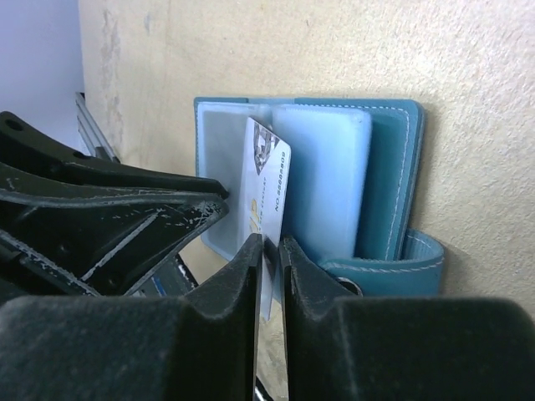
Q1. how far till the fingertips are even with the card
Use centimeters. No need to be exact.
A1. 2 cm

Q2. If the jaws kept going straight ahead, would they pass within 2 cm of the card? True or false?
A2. false

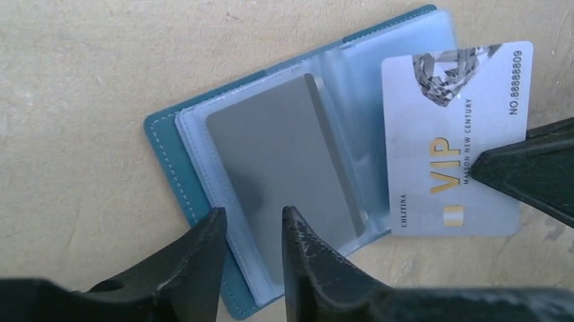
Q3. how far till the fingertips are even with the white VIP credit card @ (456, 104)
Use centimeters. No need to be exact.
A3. 3 cm

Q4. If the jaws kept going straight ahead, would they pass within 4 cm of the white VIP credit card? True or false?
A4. false

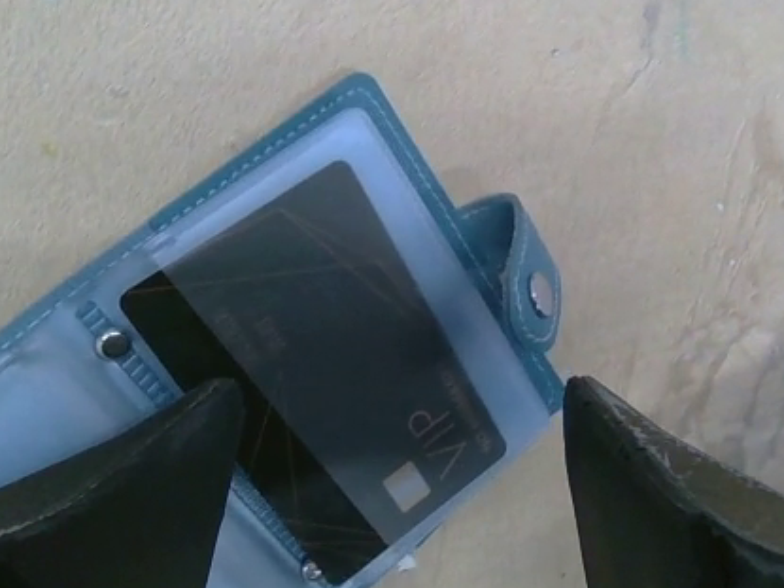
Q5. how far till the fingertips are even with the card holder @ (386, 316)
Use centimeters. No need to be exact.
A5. 2 cm

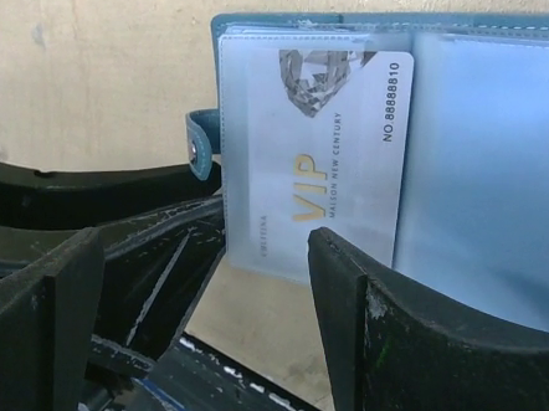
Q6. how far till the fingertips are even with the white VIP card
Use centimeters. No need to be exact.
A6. 4 cm

